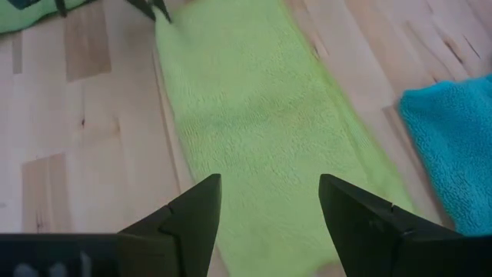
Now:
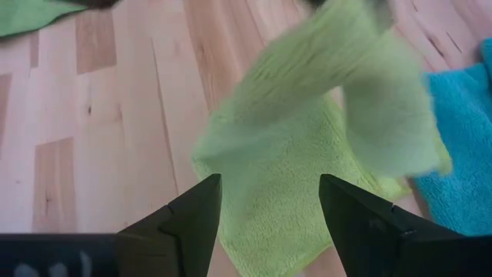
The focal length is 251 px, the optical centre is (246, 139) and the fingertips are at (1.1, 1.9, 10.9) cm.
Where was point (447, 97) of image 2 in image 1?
[473, 109]
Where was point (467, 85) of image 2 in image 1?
[490, 94]
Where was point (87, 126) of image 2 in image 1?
[80, 140]
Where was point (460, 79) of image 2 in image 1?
[483, 88]
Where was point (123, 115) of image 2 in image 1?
[121, 126]
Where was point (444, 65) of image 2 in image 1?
[464, 72]
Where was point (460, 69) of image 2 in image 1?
[480, 77]
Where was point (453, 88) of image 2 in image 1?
[478, 97]
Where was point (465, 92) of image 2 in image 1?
[489, 101]
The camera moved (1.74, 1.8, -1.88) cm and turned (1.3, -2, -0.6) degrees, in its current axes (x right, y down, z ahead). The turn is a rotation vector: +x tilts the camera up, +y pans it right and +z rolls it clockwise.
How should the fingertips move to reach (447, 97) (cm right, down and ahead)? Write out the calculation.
Match in image 1: (473, 109)
Lens distortion: small
Without the rotation = (473, 109) rotated by (-1.3, 2, 0.6) degrees = (489, 116)
Disparity in x = 489 - 447 = 42 px
Pixels from centre = 489 - 246 = 243 px
Depth = (focal length * move right - pixels from centre * move ahead) / disparity = (251 * 1.74 - 243 * (-1.88)) / 42 = (436.74 - (-456.84)) / 42 = 893.58 / 42 = 21.3 cm
Right of the camera ≈ 17.3 cm
Down from the camera ≈ -3.7 cm
From the fingertips = (right, down, depth) - fingertips = (17.3, -3.7, 21.3) - (1.1, 1.9, 10.9) = (16.2, -5.6, 10.4) cm
Between the fingers? no
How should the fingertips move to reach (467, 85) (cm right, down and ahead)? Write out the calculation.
Match in image 1: (490, 94)
Lens distortion: small
Without the rotation = (490, 94) rotated by (-1.3, 2, 0.6) degrees = (507, 101)
Disparity in x = 507 - 467 = 40 px
Pixels from centre = 507 - 246 = 261 px
Depth = (focal length * move right - pixels from centre * move ahead) / disparity = (251 * 1.74 - 261 * (-1.88)) / 40 = (436.74 - (-490.68)) / 40 = 927.42 / 40 = 23.2 cm
Right of the camera ≈ 20.7 cm
Down from the camera ≈ -5.1 cm
From the fingertips = (right, down, depth) - fingertips = (20.7, -5.1, 23.2) - (1.1, 1.9, 10.9) = (19.6, -7.0, 12.3) cm
Between the fingers? no
